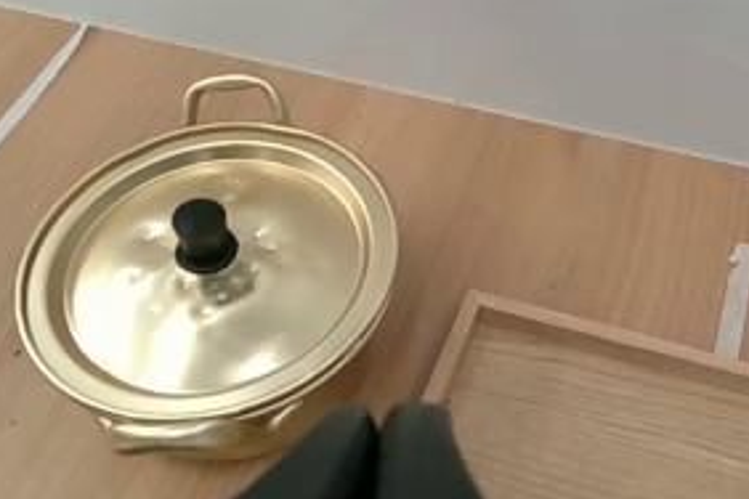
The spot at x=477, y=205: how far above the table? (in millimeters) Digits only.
0

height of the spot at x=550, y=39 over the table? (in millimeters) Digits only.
67

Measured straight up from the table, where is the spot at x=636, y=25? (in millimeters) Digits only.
88

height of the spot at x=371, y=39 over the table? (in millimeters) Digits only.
39

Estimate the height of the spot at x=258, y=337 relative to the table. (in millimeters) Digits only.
72

